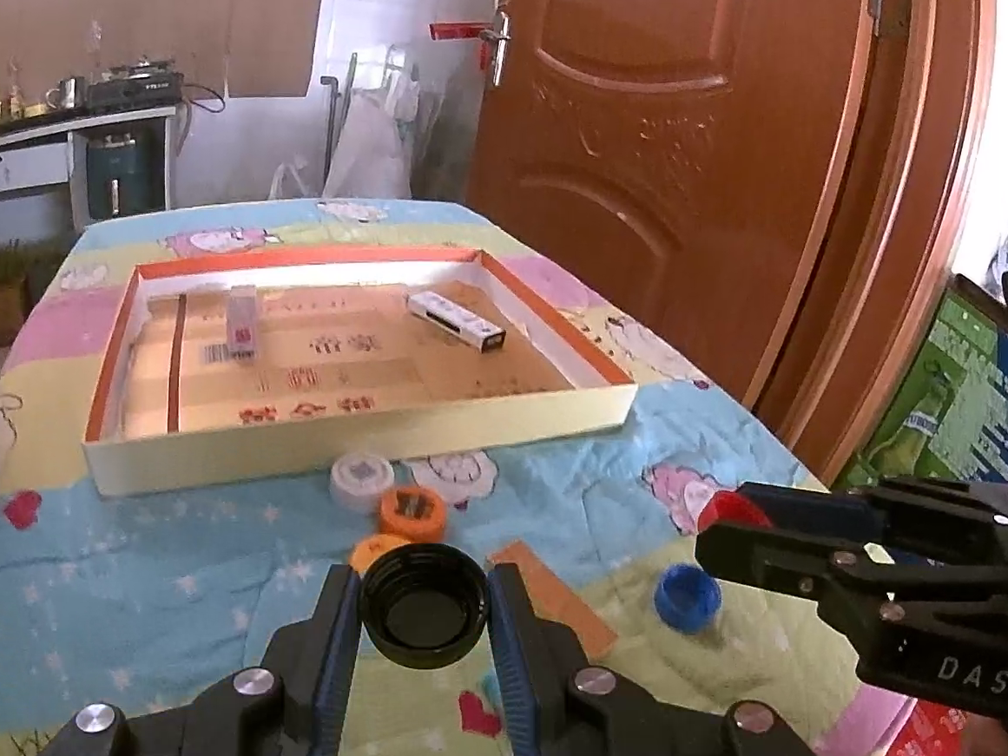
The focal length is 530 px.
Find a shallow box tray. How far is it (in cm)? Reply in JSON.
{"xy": [362, 443], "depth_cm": 25.4}
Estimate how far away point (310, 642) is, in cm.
9.0
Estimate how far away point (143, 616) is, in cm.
17.6
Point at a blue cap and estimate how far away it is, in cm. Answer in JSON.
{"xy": [688, 599], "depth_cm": 21.4}
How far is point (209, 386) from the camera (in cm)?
29.1
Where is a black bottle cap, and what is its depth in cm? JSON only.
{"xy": [426, 605], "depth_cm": 12.5}
